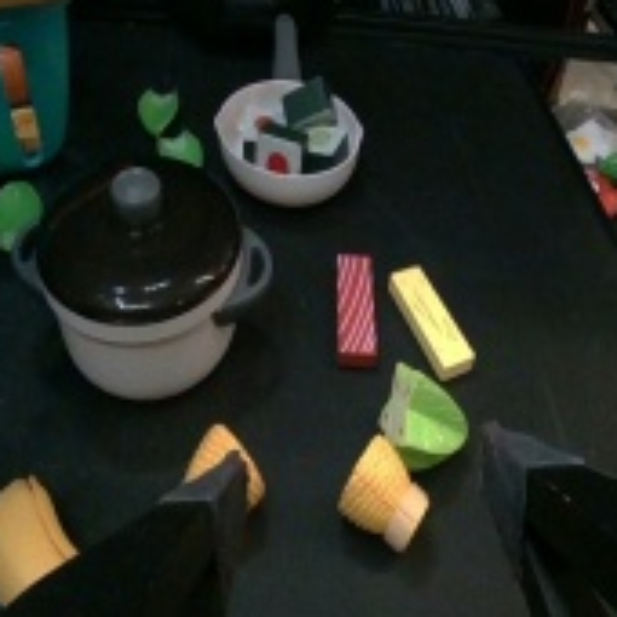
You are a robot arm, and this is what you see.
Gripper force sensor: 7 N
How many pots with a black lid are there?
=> One pot
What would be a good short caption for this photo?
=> Toy cookware and play food
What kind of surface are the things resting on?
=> They are resting on a dark, nearly black flat surface.
Tell me the distance from the camera to the white bowl at x=288, y=143. No need to be exact.
=> The camera is 455 millimeters from the white bowl at x=288, y=143.
Tell me the distance from the viewpoint to the spot at pixel x=186, y=45. No need to be exact.
=> The camera is 611 millimeters from the spot at pixel x=186, y=45.
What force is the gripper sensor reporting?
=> 7 N
